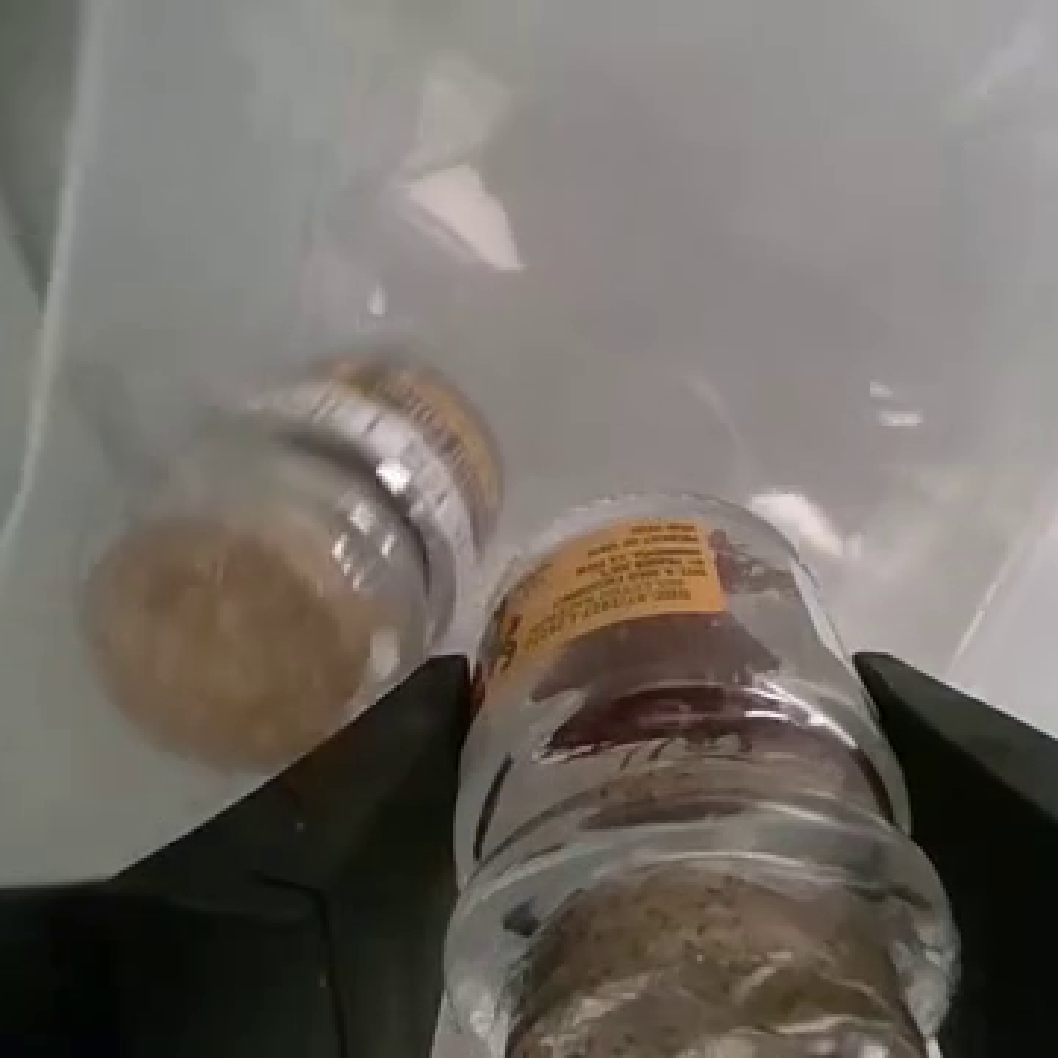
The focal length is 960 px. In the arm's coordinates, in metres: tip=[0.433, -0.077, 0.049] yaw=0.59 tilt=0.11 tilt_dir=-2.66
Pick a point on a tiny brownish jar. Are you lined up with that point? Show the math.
Tiny brownish jar: at (677, 771)
Going straight down, the gripper lands at: (675, 693)
Error right in the picture ≈ 0.001 m
Error up in the picture ≈ 0.012 m (measured parallel to the ground, though from here the point appears below the landing spot)
Picture right, in the arm's axes = (cos(yaw), sin(yaw)) = (cos(0.59), sin(0.59)) = (0.831, 0.556)
Picture up, in the arm's axes = (-sin(yaw), cos(yaw)) = (-0.556, 0.831)
Move = error right * picture right + error up * picture up = 0.001 * (0.831, 0.556) + 0.012 * (-0.556, 0.831) = (-0.006, 0.011) m
New position = tip + move = (0.433, -0.077) + (-0.006, 0.011) = (0.427, -0.066) m
Length of the move = sqrt((-0.006)^2 + 0.011^2) = 0.013 m
Lined up (within 0.02 m)? 0.013 < 0.02, so yes
